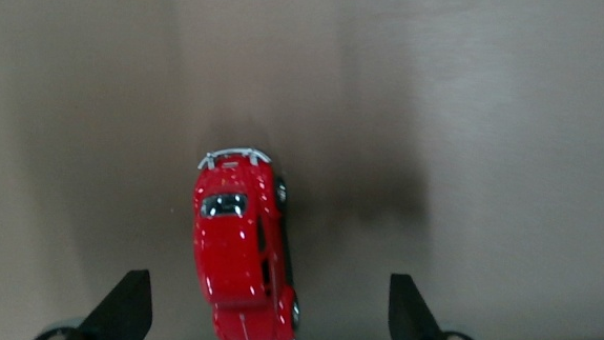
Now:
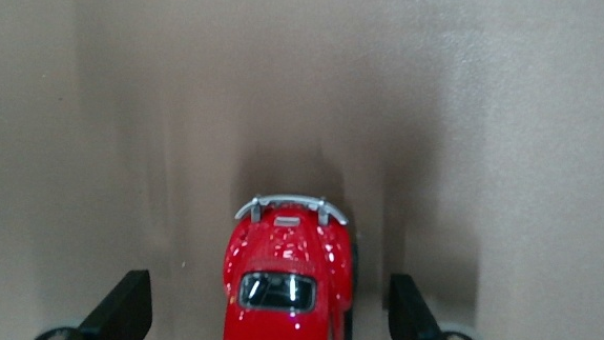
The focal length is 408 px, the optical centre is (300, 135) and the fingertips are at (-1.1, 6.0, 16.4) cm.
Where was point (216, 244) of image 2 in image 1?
[192, 191]
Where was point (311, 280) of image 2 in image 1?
[245, 196]
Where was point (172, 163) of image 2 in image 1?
[158, 136]
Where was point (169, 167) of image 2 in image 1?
[156, 139]
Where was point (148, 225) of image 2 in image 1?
[144, 186]
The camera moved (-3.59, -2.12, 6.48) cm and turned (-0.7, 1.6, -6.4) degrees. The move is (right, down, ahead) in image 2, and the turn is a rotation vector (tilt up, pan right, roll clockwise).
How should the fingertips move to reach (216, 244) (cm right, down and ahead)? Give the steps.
In image 1: (192, 191)
Lens distortion: small
Without the rotation = (192, 191) rotated by (0.7, -1.6, 6.4) degrees = (175, 173)
Shift in y = 173 − 244 = -71 px
Pixels from centre = 173 − 135 = 38 px
Depth = (focal length × move down − pixels from centre × move ahead) ÷ shift = (408 × (-2.12) − 38 × 6.48) ÷ (-71) = (-864.96 − 246.24) ÷ (-71) = -1111.2 ÷ (-71) = 15.7 cm
Right of the camera = (x − centre x) × depth ÷ focal length = (216 − 300) × 15.7 ÷ 408 = -3.2 cm
Down from the camera = (y − centre y) × depth ÷ focal length = (244 − 135) × 15.7 ÷ 408 = 4.2 cm
From the fingertips = (right, down, depth) − fingertips = (-3.2, 4.2, 15.7) − (-1.1, 6.0, 16.4) = (-2.1, -1.8, -0.7) cm
Is that point where the fingertips would close? no
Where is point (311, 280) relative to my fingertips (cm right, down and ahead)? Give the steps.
In image 1: (245, 196)
Lens distortion: small
Without the rotation = (245, 196) rotated by (0.7, -1.6, 6.4) degrees = (227, 184)
Shift in y = 184 − 280 = -96 px
Pixels from centre = 184 − 135 = 49 px
Depth = (focal length × move down − pixels from centre × move ahead) ÷ shift = (408 × (-2.12) − 49 × 6.48) ÷ (-96) = (-864.96 − 317.52) ÷ (-96) = -1182.48 ÷ (-96) = 12.3 cm
Right of the camera = (x − centre x) × depth ÷ focal length = (311 − 300) × 12.3 ÷ 408 = 0.3 cm
Down from the camera = (y − centre y) × depth ÷ focal length = (280 − 135) × 12.3 ÷ 408 = 4.4 cm
From the fingertips = (right, down, depth) − fingertips = (0.3, 4.4, 12.3) − (-1.1, 6.0, 16.4) = (1.4, -1.6, -4.1) cm
Is that point where the fingertips would close? no
